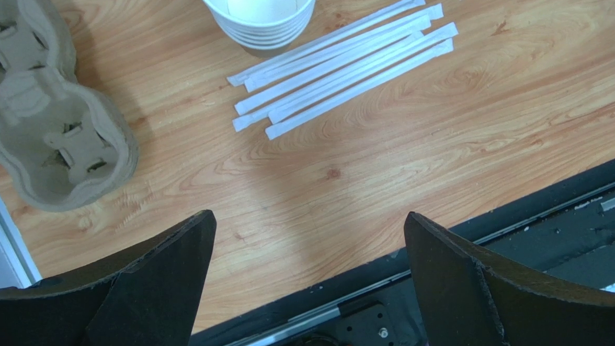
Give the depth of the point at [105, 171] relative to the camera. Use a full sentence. The point at [105, 171] appears at a camera distance of 32.4 centimetres.
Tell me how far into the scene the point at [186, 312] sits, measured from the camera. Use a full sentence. The distance from the camera to the point at [186, 312] is 11.6 centimetres.
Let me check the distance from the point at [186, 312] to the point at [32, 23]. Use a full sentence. The point at [186, 312] and the point at [32, 23] sit about 32.1 centimetres from each other.
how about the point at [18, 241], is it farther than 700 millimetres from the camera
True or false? False
